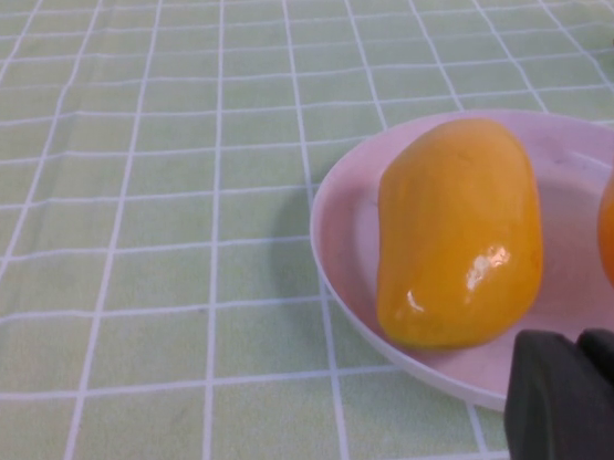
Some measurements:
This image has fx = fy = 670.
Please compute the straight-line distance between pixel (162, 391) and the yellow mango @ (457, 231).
12.6 centimeters

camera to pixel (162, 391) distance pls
25.5 centimeters

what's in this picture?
a pink dish holding a shiny orange-yellow fruit-like object sits on a pale green surface with a white grid, with part of another orange object and a dark gripper at the right edge.

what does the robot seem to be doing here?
maybe picking or placing toy-like fruit

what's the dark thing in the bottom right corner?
it looks like part of the robot's gripper.

